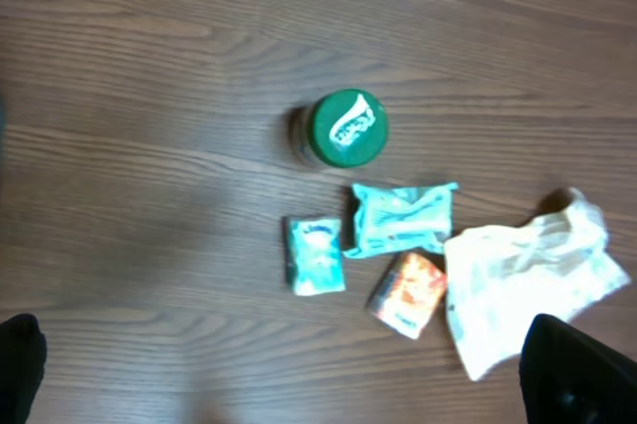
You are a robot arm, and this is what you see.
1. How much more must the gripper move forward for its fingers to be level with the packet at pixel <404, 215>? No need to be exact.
30 cm.
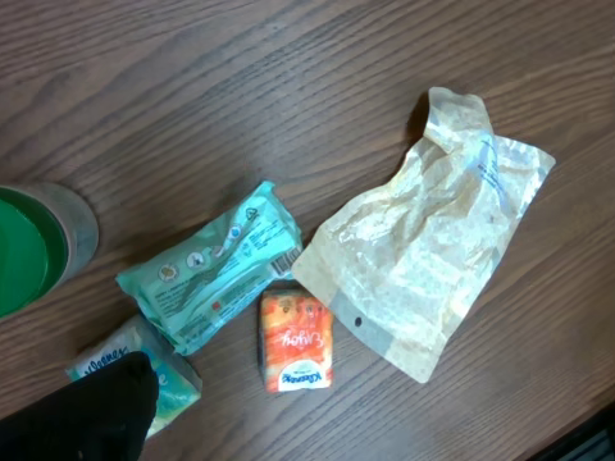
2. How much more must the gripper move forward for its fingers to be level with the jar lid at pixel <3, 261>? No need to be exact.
10 cm.
